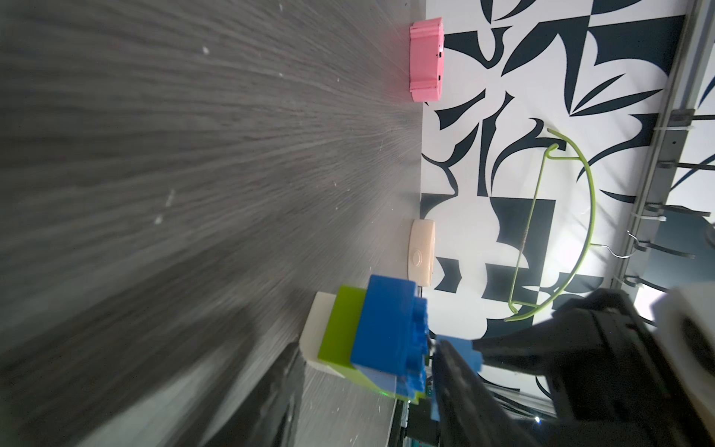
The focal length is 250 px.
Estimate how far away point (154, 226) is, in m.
0.06
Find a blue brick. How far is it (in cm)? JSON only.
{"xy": [391, 349], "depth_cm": 9.4}
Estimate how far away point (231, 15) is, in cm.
7.5
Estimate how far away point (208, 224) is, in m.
0.07
